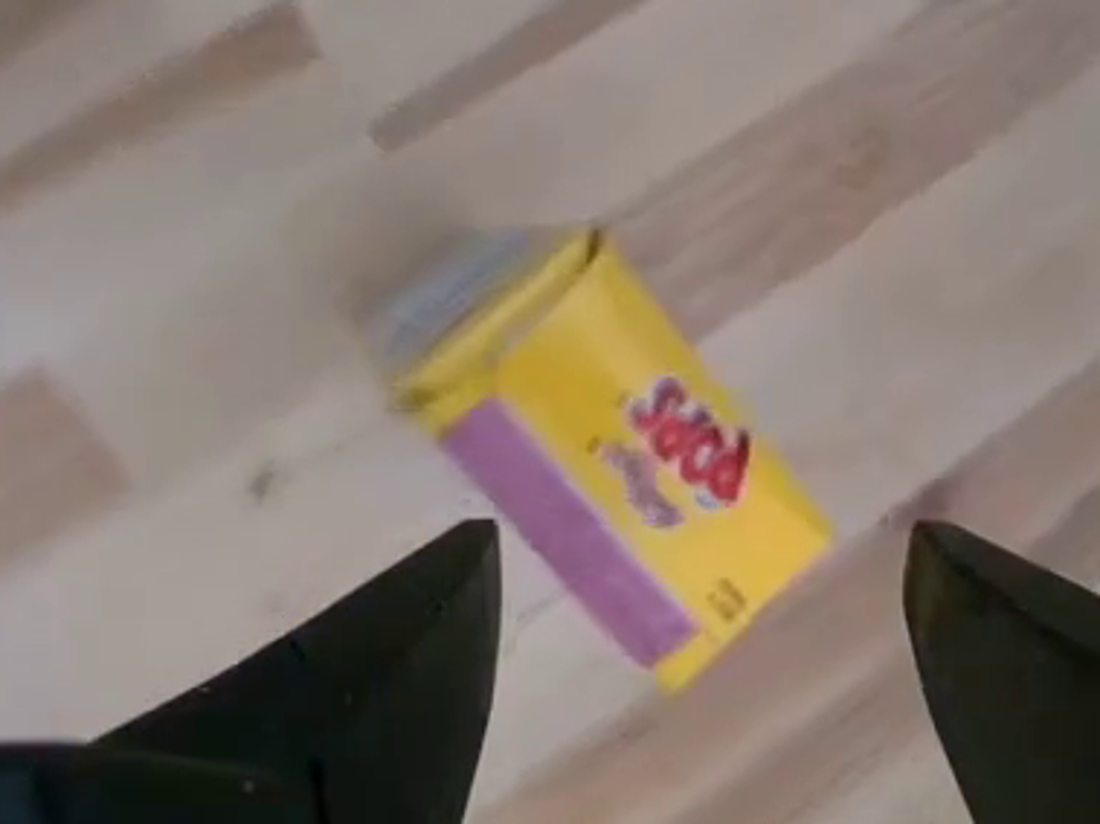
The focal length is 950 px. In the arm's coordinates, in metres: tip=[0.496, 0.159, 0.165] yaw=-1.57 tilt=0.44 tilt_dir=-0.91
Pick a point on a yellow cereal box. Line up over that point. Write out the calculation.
Yellow cereal box: at (561, 393)
Spot straight below the gripper: (593, 500)
Error right in the image ~ -0.005 m
Error up in the image ~ 0.017 m
Image right, in the arm's axes = (cos(yaw), sin(yaw)) = (cos(-1.57), sin(-1.57)) = (0.001, -1.000)
Image up, in the arm's axes = (-sin(yaw), cos(yaw)) = (1.000, 0.001)
Move = error right * image right + error up * image up = -0.005 * (0.001, -1.000) + 0.017 * (1.000, 0.001) = (0.017, 0.005) m
New position = tip + move = (0.496, 0.159) + (0.017, 0.005) = (0.513, 0.164) m
Length of the move = sqrt(0.017**2 + 0.005**2) = 0.018 m
Lined up already (within 0.02 m)? 0.018 < 0.02, so yes
